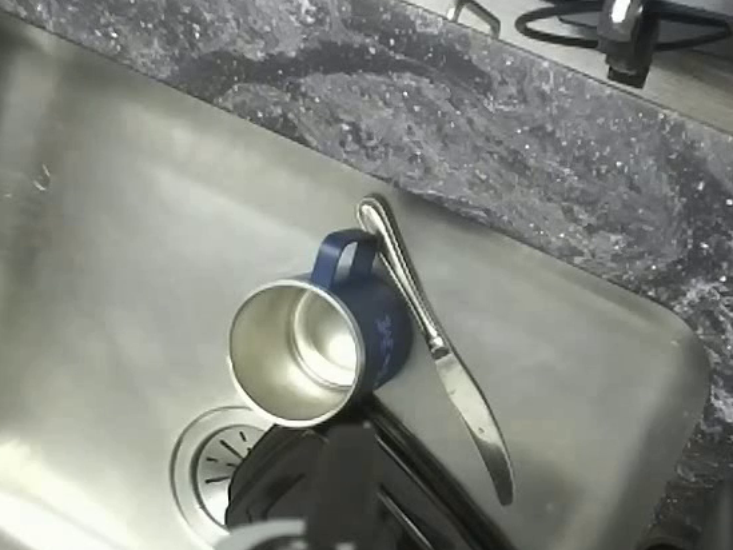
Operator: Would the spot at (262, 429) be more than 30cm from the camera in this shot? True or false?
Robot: True
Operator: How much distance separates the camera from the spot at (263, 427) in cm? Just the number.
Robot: 71.5
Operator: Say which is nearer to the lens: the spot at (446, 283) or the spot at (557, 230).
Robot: spot at (557, 230)
